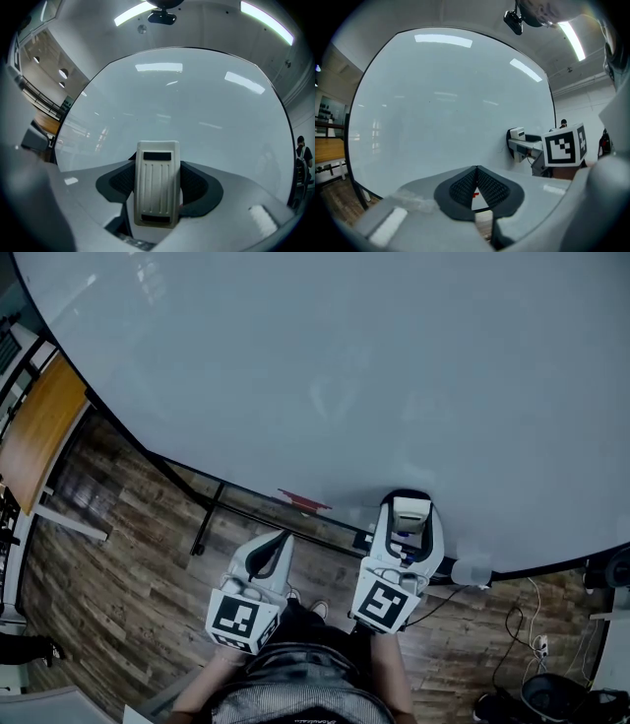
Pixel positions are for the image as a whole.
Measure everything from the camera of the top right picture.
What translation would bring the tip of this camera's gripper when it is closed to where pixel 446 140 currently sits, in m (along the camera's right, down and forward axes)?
(-0.081, -0.014, 0.085)

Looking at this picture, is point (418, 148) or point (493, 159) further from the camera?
point (493, 159)

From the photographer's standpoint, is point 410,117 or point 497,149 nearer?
point 410,117

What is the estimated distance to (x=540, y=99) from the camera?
36.5 centimetres

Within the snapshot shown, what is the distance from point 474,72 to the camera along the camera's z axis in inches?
9.26

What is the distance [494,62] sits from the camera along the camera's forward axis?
267 mm

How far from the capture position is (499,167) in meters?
0.24

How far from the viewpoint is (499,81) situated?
0.27 metres

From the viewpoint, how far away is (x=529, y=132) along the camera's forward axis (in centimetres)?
29.9

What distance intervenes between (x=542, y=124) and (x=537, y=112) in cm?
8.4

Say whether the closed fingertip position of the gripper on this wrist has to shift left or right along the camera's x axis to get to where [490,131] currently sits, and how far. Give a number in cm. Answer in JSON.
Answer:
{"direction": "right", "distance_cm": 4.6}

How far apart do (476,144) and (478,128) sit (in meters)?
0.05

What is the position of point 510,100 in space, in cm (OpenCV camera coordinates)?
(15.3, -10.2, 27.5)

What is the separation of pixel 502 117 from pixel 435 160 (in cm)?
25.8

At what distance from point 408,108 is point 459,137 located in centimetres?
17.4

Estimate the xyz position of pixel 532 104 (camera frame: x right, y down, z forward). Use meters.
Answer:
(0.311, -0.111, 0.325)

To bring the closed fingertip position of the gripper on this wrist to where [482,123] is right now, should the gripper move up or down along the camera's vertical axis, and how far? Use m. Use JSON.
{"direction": "up", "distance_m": 0.062}

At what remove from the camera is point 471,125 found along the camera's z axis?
0.22m

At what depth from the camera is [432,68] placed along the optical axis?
0.19 metres

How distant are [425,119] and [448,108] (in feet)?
0.23

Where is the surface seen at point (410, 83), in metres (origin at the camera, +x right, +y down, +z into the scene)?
(-0.197, -0.133, 0.171)

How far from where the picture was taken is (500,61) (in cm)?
28.0

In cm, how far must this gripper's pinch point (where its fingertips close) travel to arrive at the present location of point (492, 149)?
14.0

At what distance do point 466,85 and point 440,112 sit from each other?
0.12m
